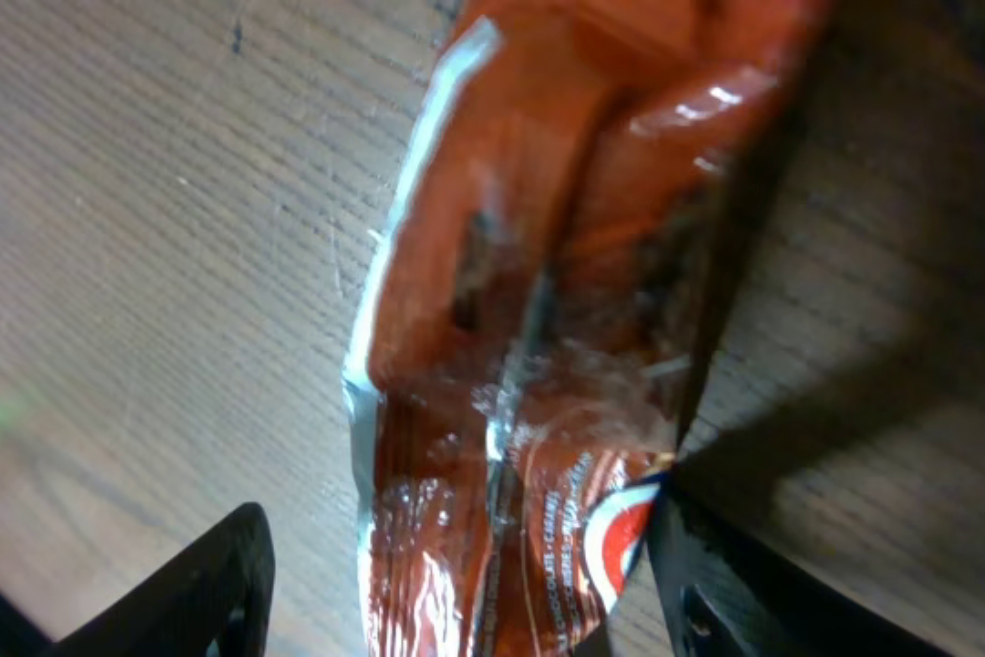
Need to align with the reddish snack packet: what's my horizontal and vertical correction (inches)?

0.6 right, then 2.6 up

